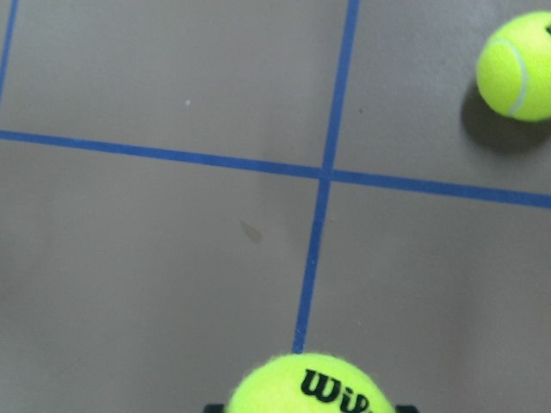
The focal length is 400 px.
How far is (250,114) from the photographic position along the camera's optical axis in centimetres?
36.7

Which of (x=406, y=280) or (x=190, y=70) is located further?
(x=190, y=70)

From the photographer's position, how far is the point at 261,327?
34.7 cm

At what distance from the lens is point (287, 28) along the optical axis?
36.4 centimetres

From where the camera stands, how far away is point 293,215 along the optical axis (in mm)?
348

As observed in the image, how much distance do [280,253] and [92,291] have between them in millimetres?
200

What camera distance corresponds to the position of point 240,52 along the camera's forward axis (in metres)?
0.38

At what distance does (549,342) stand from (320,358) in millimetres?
228

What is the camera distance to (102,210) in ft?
1.33

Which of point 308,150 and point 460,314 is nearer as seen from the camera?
point 460,314

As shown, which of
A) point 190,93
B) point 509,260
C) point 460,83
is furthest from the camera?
point 190,93

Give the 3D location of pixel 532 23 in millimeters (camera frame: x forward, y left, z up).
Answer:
(261, -170, 120)

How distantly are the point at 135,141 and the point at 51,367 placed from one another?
248 mm

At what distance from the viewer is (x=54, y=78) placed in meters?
0.44

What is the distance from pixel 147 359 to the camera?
1.232 feet

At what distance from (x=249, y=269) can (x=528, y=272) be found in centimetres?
22.0

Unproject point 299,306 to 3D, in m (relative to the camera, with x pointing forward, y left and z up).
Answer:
(0.339, -0.020, -0.087)

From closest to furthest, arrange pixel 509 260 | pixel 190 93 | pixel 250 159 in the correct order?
pixel 509 260 < pixel 250 159 < pixel 190 93

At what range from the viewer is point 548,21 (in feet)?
0.84

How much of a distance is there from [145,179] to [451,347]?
1.016 feet

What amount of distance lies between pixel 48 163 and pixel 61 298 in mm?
145

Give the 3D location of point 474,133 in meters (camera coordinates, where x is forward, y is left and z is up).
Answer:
(0.312, -0.157, 0.056)
